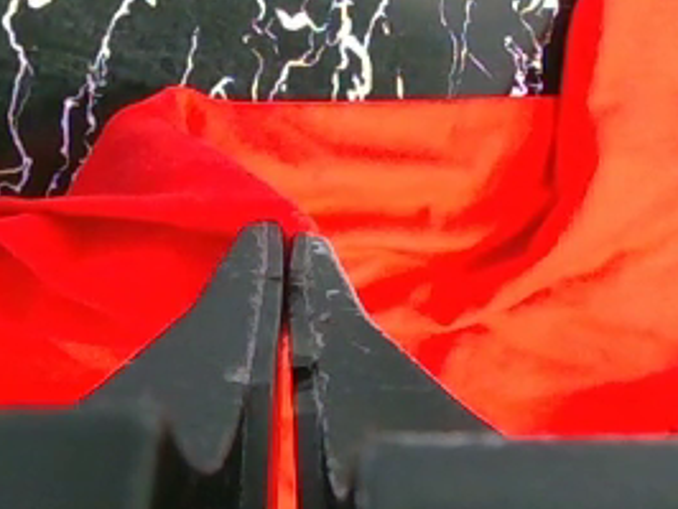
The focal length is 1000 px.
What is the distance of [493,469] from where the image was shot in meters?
0.034

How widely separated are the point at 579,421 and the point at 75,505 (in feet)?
1.560

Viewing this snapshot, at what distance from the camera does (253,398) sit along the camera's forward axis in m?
0.086

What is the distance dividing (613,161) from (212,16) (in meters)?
0.198

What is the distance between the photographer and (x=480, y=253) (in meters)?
0.460

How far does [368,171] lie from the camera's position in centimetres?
43.2

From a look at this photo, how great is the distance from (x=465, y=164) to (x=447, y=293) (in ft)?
0.202

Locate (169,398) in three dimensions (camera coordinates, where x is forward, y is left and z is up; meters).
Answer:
(0.084, 0.014, -0.012)

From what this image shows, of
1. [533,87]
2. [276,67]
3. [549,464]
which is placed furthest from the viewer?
[533,87]

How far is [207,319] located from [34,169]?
291 millimetres

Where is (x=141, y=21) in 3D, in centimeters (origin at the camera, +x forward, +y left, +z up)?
(39.3, 8.0, 9.5)

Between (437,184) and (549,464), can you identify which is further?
(437,184)

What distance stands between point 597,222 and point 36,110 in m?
0.254

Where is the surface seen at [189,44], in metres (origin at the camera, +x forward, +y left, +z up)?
(0.405, 0.062, 0.087)

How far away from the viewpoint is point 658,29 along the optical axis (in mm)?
509

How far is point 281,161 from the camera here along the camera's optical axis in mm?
413

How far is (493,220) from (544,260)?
0.031 metres

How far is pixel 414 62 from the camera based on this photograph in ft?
1.519

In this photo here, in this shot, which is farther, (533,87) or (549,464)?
(533,87)

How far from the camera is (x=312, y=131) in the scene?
0.425m

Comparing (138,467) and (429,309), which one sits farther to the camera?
(429,309)

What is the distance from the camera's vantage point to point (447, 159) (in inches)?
18.01

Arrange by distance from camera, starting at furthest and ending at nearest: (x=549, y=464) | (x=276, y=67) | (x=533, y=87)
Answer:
(x=533, y=87), (x=276, y=67), (x=549, y=464)
